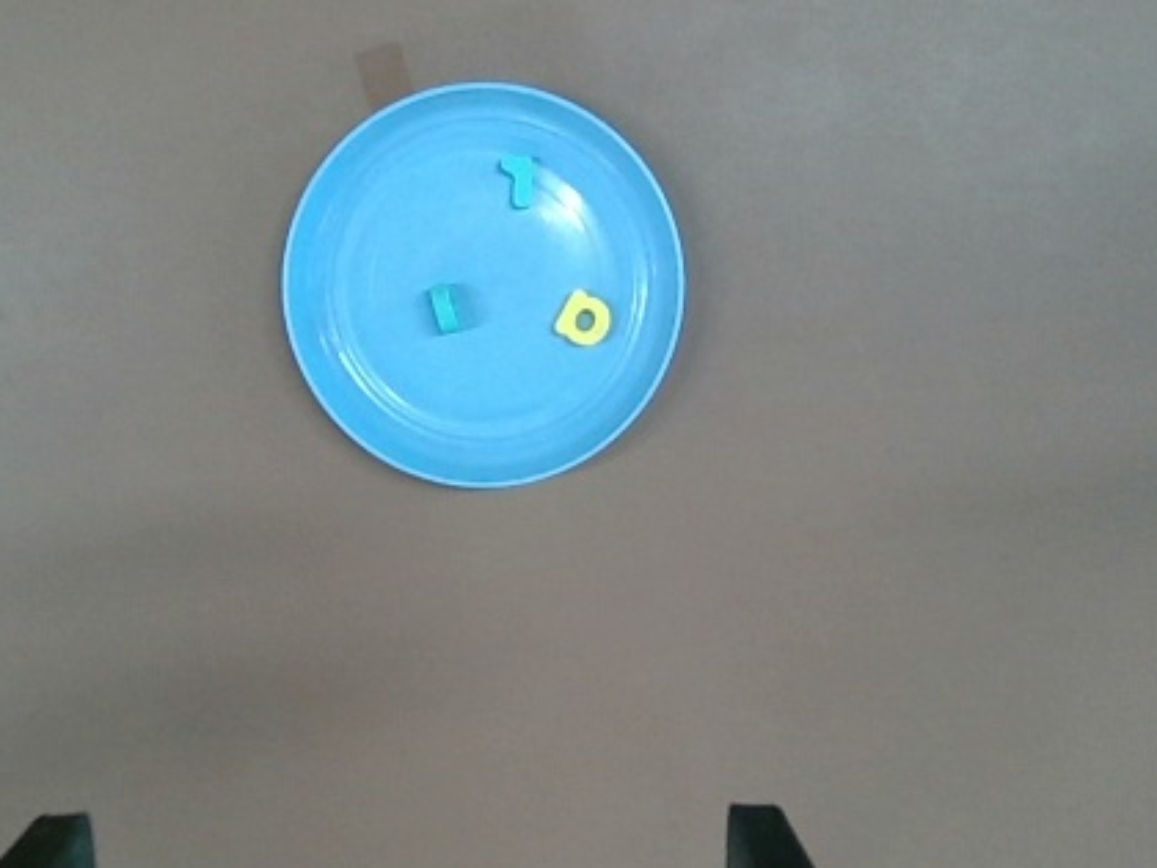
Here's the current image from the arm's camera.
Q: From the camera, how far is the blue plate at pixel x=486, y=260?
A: roughly 54.2 centimeters
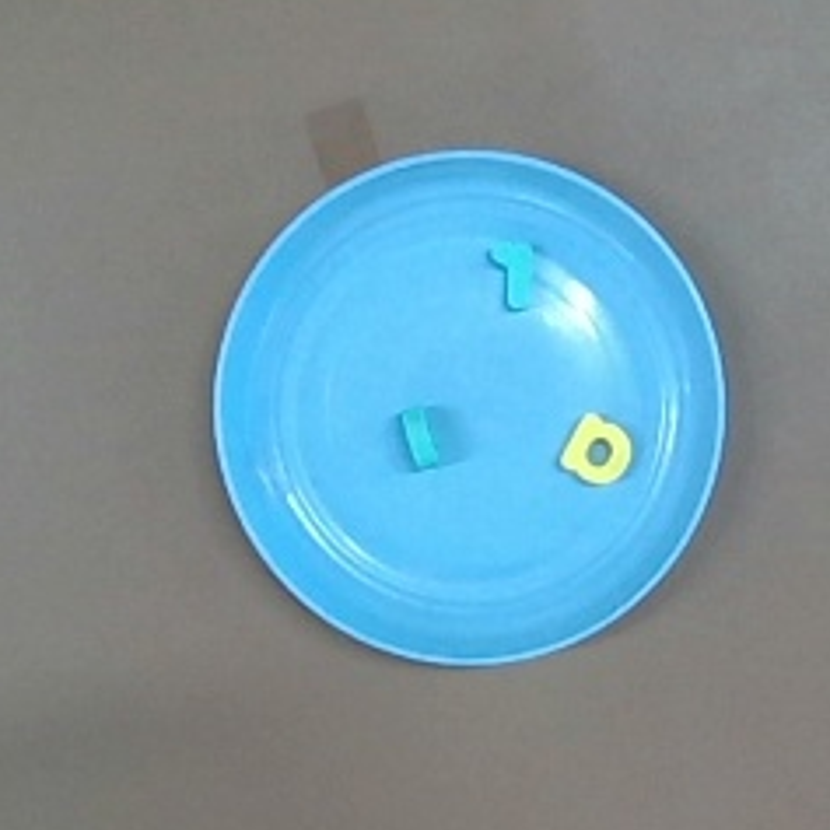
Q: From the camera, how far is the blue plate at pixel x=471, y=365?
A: roughly 54.2 centimeters
